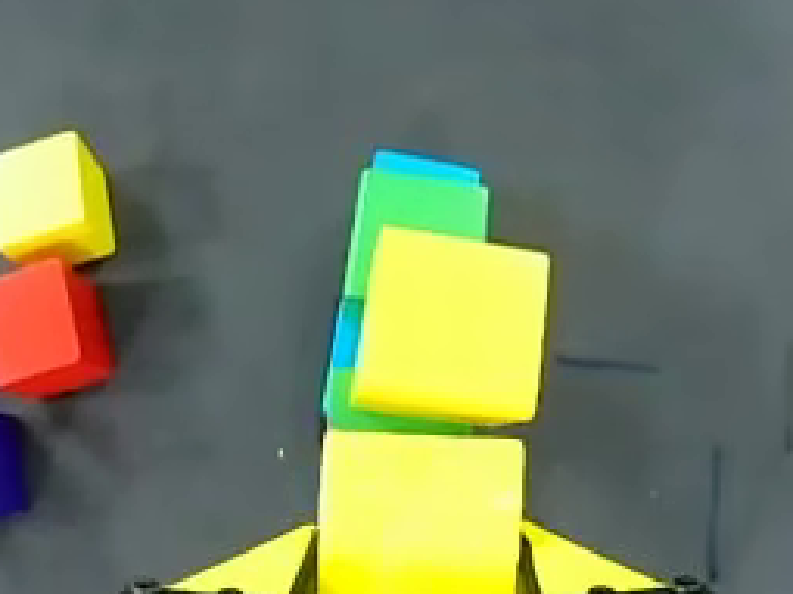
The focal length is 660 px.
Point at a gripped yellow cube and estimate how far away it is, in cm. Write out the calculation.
Pixel: (421, 524)
Edges: (318, 533), (524, 533)
Span in pixels = 524 - 318 = 206 px
True span: about 3.2 cm
Depth = focal length * true span / span in pixels = 660 * 3.2 / 206 = 10.3 cm
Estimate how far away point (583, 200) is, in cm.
21.9
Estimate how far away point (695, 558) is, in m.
0.194
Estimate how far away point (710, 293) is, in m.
0.219
